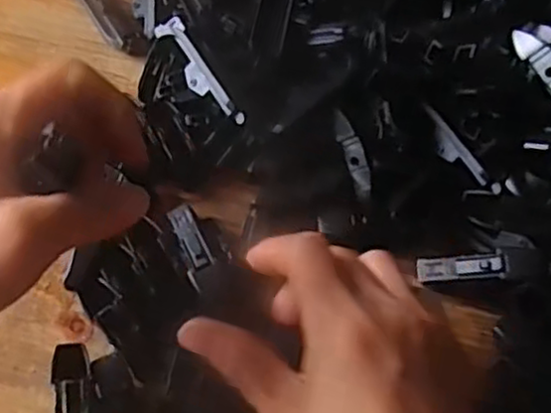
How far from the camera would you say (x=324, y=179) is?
360 mm

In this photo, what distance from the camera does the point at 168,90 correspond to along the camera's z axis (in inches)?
14.40

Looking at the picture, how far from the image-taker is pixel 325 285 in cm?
27.2

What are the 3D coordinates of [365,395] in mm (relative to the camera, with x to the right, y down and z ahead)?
(28, 63, 252)

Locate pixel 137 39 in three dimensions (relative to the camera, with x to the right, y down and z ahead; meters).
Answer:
(-0.079, -0.097, 0.384)

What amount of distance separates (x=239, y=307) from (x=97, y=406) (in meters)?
0.076

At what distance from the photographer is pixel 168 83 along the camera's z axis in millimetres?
366

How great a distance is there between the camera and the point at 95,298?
31.5 centimetres

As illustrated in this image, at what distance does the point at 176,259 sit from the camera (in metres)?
0.324

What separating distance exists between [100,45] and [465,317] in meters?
0.241

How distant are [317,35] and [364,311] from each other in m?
0.170

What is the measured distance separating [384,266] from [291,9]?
0.153m

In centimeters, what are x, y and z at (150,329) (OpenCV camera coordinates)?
(-5.8, 5.5, 31.5)

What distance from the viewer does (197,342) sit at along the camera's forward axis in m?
0.289

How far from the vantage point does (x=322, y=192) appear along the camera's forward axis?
35.9cm

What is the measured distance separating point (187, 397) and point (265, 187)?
0.112 meters

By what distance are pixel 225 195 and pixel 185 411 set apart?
0.108m

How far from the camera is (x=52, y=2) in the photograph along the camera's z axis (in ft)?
1.303
